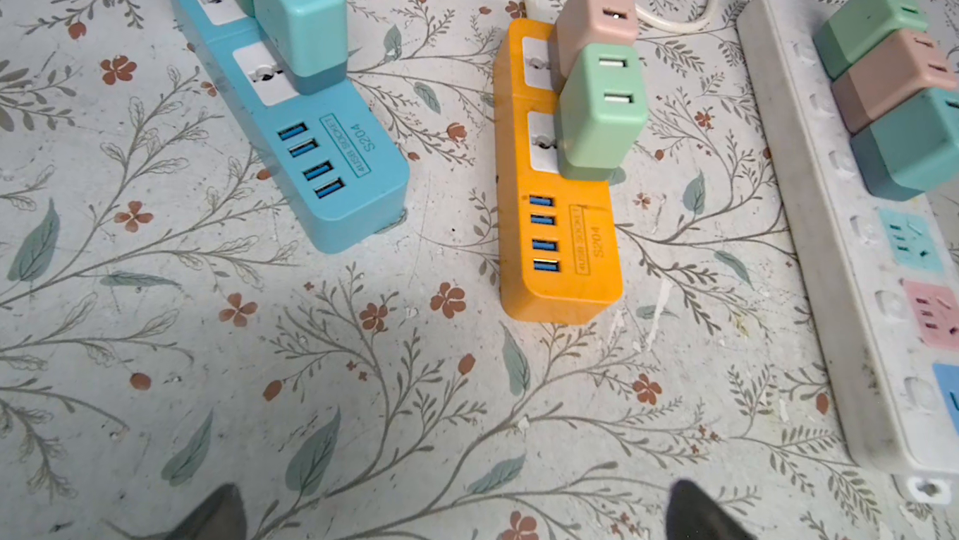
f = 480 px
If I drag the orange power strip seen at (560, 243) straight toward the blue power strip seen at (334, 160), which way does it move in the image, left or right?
left

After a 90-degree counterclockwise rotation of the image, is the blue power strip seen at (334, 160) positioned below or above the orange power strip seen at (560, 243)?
below

